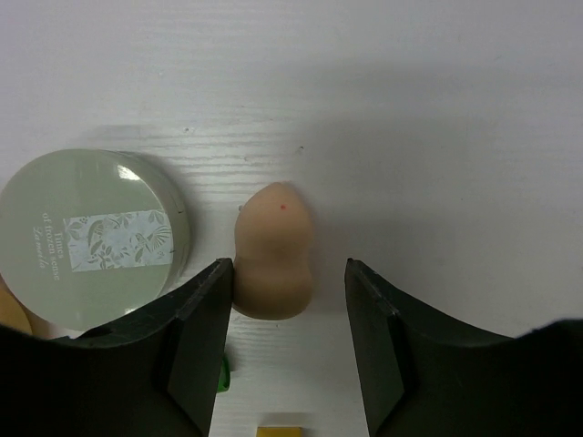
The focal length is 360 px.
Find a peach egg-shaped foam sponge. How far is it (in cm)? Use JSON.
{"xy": [274, 228], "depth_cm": 14.6}
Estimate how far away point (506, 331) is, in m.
0.17
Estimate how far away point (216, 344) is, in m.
0.12
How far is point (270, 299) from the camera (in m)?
0.14
